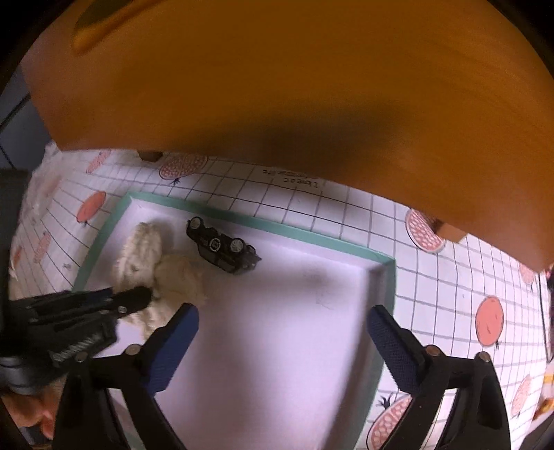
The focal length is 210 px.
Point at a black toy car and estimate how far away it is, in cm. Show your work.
Pixel: (231, 255)
Opposite edges: (211, 263), (227, 235)
Size in the image = sqrt((227 - 211)^2 + (263 - 235)^2) = 32 px
Physical size ≈ 2.6 cm
Distance = focal length * physical size / size in the image = 210 * 2.6 / 32 = 17.1 cm
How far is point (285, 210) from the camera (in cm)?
21.6
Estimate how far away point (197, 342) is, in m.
0.153
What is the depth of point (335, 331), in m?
0.157
